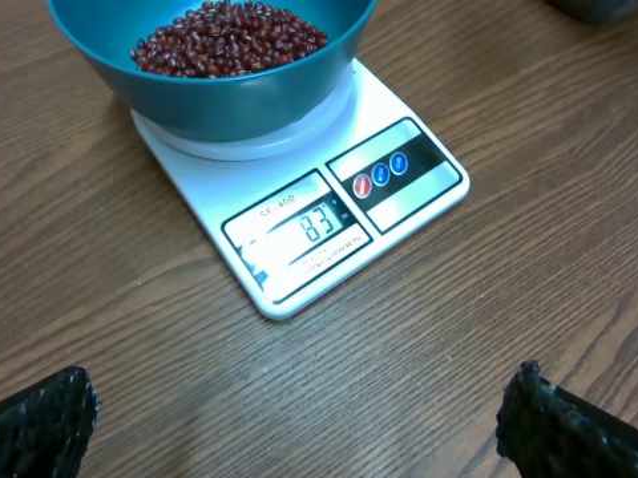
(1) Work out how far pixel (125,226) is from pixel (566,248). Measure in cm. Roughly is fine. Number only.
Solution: 27
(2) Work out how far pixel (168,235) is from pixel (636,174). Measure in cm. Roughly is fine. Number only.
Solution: 31
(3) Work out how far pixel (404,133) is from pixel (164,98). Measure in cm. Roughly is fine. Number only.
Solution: 15
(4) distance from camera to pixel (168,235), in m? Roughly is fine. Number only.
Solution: 0.26
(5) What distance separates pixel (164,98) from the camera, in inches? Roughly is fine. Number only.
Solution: 7
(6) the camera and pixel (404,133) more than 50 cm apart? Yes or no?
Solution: no
